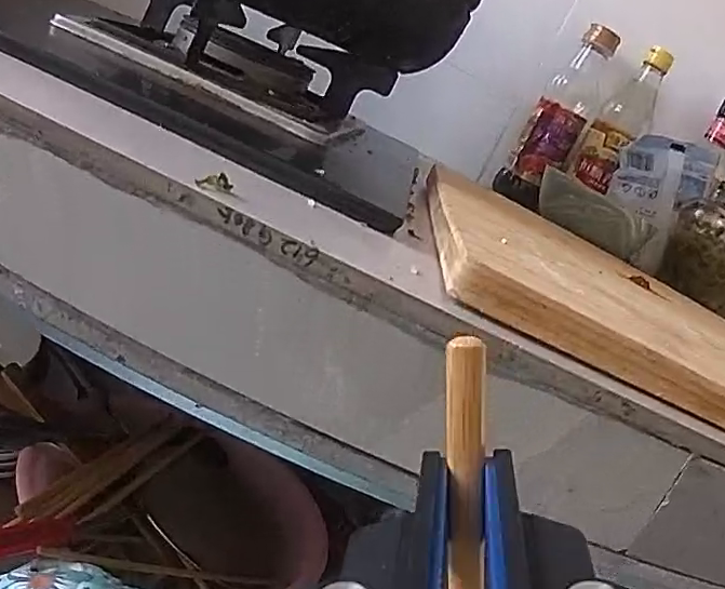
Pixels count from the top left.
distance from camera to the spot at (x=602, y=5)? Use millimeters. Format: JSON
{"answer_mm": 711}
What's the 3D distance the spot at (x=216, y=392) to the spot at (x=2, y=395)? Use millimeters. Format: JSON
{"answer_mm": 331}
what is distance of the spot at (x=619, y=218) to the camera
Use millimeters. Format: JSON
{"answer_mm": 542}
i need the depth for the spot at (x=574, y=360)
Use millimeters. Format: JSON
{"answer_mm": 253}
Does the spot at (x=2, y=395) or the spot at (x=354, y=229) sit farther from the camera? Format: JSON
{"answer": "spot at (x=2, y=395)"}
How far is the spot at (x=216, y=392) from where the picture was taken? Use millimeters. Format: JSON
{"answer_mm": 258}
